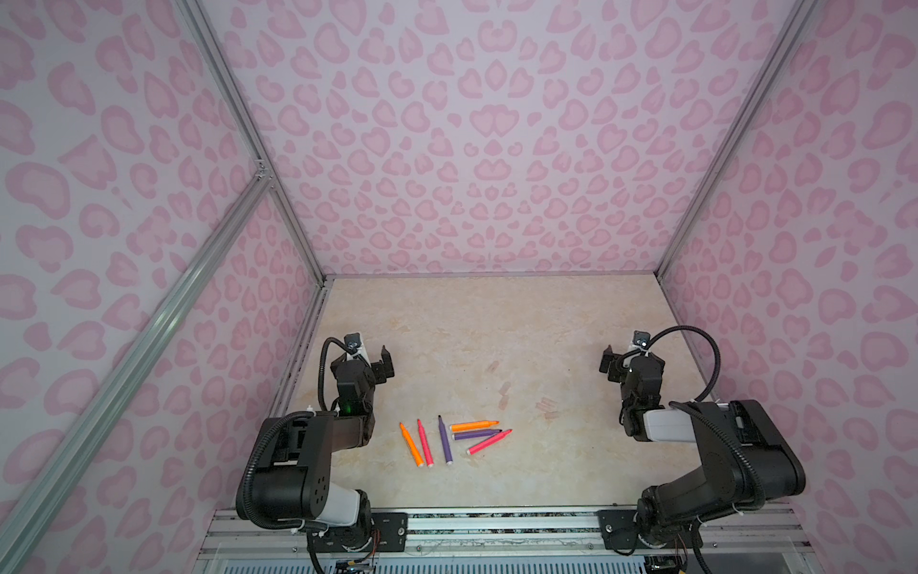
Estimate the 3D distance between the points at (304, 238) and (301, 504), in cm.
88.9
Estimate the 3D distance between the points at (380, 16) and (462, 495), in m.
1.032
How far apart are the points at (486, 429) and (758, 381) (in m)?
0.665
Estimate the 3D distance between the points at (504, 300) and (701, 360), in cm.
61.2
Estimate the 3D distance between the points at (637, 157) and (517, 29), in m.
0.439
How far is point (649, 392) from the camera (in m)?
0.719
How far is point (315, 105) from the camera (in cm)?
85.2
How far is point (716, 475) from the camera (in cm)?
47.5
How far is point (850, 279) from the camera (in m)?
0.660
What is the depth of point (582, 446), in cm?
86.7
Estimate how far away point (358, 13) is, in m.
0.730
